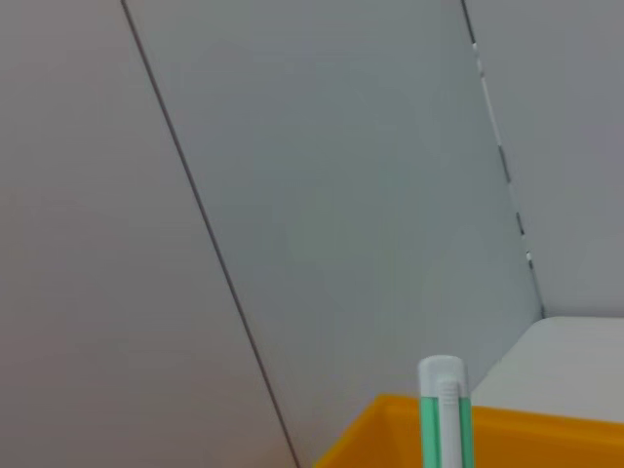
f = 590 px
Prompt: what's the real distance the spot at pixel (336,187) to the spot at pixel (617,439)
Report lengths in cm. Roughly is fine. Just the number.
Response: 27

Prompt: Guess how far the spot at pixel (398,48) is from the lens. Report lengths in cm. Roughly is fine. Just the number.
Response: 55

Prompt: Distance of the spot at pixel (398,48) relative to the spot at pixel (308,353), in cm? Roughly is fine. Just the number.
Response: 29

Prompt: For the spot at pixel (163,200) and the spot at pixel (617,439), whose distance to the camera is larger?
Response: spot at pixel (163,200)

